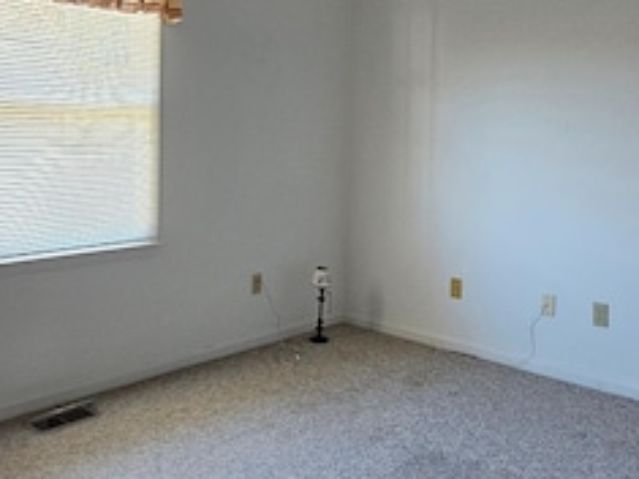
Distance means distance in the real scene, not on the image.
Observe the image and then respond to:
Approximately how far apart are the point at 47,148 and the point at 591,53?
2656mm

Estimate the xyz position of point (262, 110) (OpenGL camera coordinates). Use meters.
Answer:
(-0.33, 0.74, -4.20)

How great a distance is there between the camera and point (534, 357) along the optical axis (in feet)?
13.4

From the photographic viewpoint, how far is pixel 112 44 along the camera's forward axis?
3440 millimetres

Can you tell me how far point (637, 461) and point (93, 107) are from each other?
274 cm

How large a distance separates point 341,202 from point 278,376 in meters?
1.35

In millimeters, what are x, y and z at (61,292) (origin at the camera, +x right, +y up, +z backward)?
(-1173, -228, -3419)

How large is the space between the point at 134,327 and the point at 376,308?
1648 millimetres

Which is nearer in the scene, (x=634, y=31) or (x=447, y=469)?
(x=447, y=469)

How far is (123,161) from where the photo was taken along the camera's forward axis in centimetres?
359

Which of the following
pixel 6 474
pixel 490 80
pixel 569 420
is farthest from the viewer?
pixel 490 80

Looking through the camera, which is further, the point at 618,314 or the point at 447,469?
the point at 618,314

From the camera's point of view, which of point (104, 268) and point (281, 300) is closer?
point (104, 268)

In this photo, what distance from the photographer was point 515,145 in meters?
4.05

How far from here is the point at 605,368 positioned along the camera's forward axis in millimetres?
3857

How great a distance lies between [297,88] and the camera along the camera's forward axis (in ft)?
14.4

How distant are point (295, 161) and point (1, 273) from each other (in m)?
1.85

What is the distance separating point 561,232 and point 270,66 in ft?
5.95

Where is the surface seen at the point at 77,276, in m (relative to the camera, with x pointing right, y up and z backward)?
(-1.12, -0.16, -3.47)

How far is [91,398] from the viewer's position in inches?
140

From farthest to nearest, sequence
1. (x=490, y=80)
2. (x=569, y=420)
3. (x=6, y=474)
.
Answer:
(x=490, y=80), (x=569, y=420), (x=6, y=474)

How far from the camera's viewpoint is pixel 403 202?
15.1 feet

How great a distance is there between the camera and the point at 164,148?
12.2ft
